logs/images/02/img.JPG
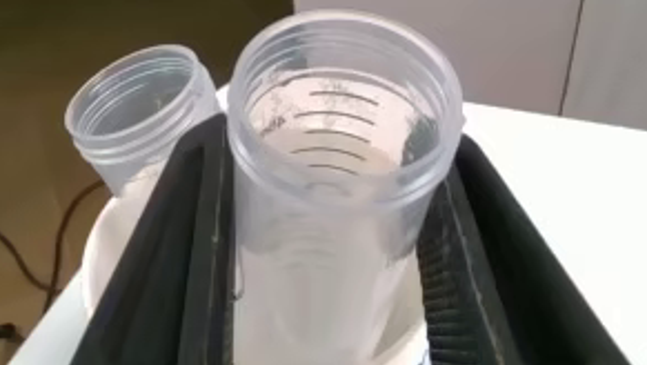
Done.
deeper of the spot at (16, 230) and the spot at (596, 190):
spot at (16, 230)
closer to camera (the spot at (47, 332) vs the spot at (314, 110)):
spot at (314, 110)
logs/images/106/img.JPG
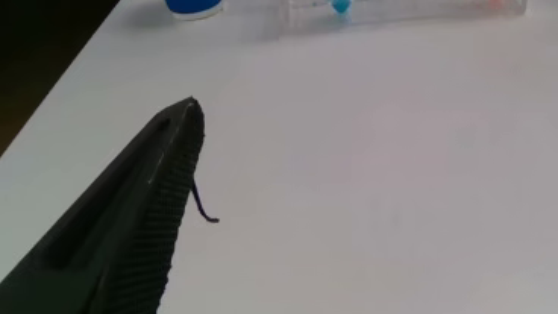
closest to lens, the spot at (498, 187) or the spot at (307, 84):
spot at (498, 187)
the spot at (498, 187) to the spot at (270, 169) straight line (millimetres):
147
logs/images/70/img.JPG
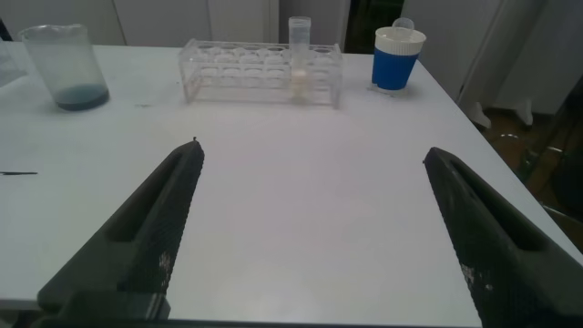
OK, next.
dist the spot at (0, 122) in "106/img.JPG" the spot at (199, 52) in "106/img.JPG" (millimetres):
1693
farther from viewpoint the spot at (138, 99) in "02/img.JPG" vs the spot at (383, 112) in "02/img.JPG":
spot at (138, 99) in "02/img.JPG"
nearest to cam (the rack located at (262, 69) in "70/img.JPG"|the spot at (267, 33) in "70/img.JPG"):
rack located at (262, 69) in "70/img.JPG"
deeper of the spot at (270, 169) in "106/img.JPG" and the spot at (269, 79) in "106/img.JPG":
spot at (269, 79) in "106/img.JPG"
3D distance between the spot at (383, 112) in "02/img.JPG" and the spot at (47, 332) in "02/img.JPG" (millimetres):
175
